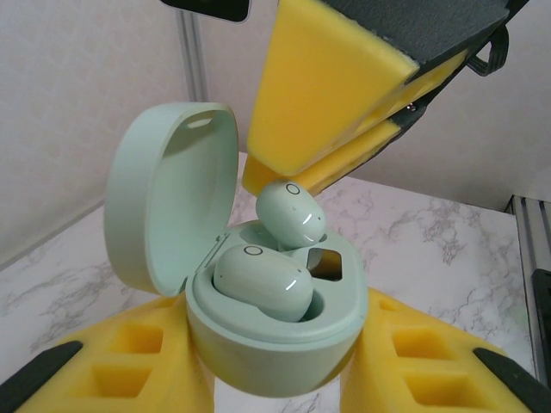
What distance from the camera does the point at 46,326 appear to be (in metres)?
0.43

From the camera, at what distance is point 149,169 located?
0.07m

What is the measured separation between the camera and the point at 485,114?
594 mm

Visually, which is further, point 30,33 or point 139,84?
point 139,84

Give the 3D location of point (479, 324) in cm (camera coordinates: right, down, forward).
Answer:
(26.0, 15.0, 41.9)

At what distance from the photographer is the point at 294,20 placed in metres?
0.07

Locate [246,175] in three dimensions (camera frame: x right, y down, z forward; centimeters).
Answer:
(-0.8, -1.0, 10.5)

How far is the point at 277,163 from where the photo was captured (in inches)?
3.26

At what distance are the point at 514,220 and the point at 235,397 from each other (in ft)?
1.80

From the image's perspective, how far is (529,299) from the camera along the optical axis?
0.45 metres

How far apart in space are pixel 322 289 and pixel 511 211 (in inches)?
27.47

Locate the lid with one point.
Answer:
(164, 198)

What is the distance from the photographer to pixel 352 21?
7.0cm

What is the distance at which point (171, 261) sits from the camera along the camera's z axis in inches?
3.49

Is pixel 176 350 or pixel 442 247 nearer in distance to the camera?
pixel 176 350

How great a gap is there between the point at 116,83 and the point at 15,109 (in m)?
0.19

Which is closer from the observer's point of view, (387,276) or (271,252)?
(271,252)

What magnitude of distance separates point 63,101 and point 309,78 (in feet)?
2.04

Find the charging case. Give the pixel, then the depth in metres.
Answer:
[275, 348], 0.062 metres
